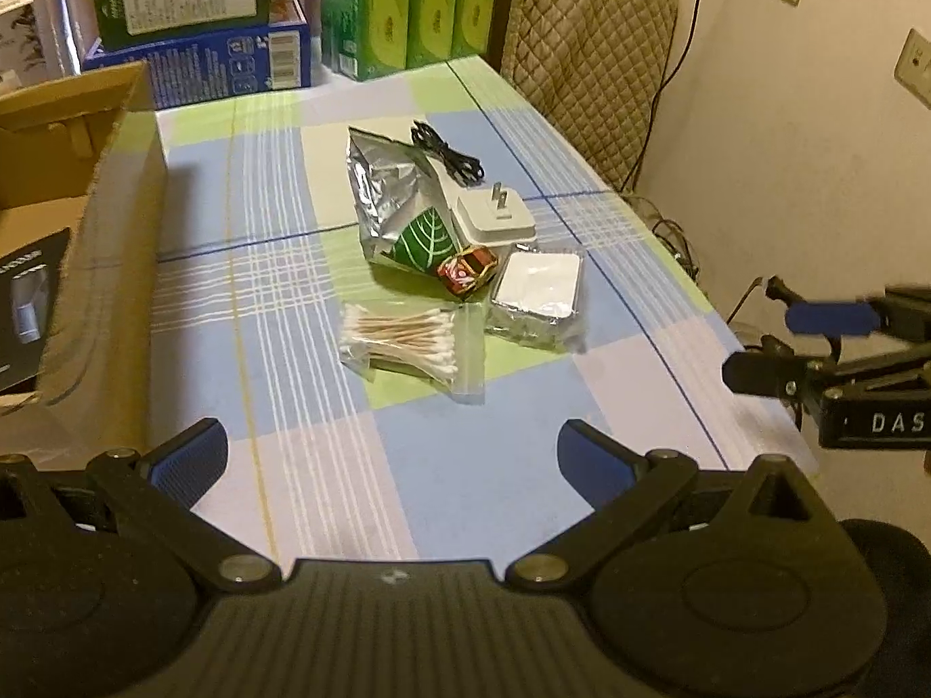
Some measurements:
If the camera may only move in a straight line, which of the quilted chair at (x=590, y=42) or the white charger at (x=492, y=211) is the longer trip to bump? the quilted chair
If something struck the blue box at (x=225, y=62) on its right as seen in the photo, would the blue box at (x=225, y=62) move toward the edge or the middle of the frame? the edge
After mirroring the image left-to-right, is the open cardboard box at (x=116, y=252) on the right or left side? right
If the image's left-right axis were reversed, which side of the green leaf at (x=401, y=198) would the quilted chair at (x=590, y=42) be on: right or left? left
